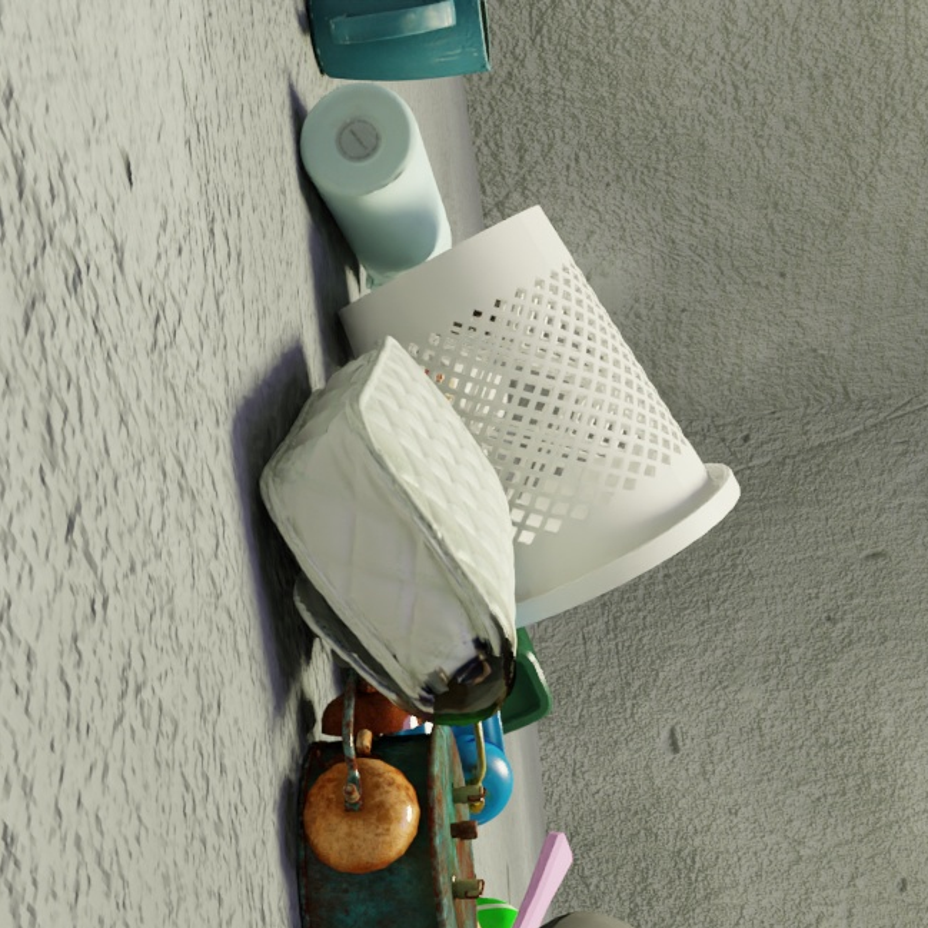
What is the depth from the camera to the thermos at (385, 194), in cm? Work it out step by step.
Edge pixels: (332, 89), (420, 263)
True span across the view: about 11.9 cm
Span in the image = sqrt((420 - 332)^2 + (263 - 89)^2) = 195 px
Focal length: about 1310 px
Distance from the camera = focal length * true span / span in the image = 1310 * 11.9 / 195 = 79.9 cm
